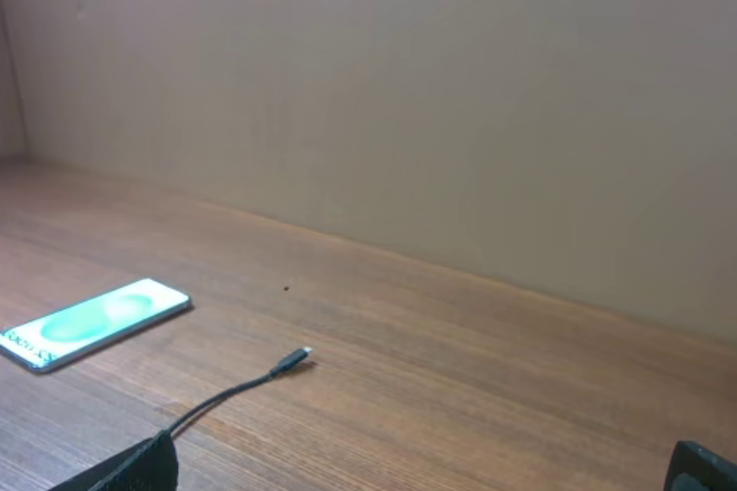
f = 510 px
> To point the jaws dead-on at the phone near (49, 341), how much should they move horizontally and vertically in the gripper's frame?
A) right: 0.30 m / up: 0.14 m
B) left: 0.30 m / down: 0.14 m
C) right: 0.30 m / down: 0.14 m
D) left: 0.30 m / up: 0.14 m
B
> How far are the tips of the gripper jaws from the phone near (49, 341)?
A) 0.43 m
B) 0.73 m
A
